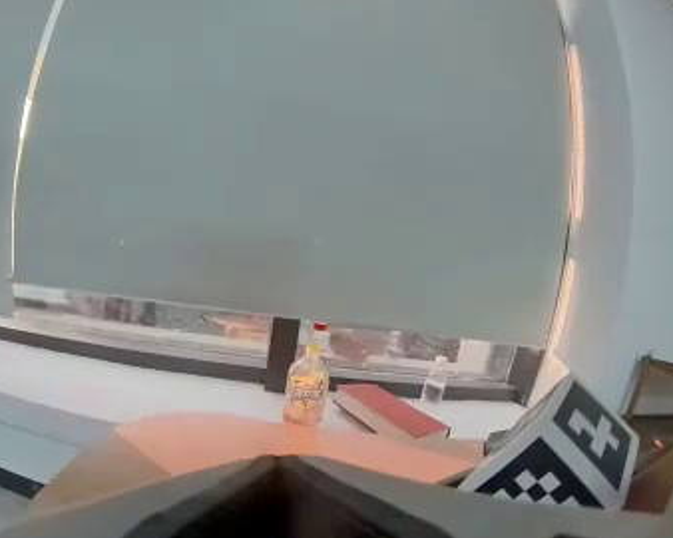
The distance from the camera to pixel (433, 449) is 54 centimeters.
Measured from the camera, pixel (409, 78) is 77 centimeters away.
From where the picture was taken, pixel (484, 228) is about 85 centimeters away.
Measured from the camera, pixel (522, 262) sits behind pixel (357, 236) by 13 centimeters.
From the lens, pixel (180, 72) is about 64 centimeters away.
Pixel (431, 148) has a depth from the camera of 80 centimeters.
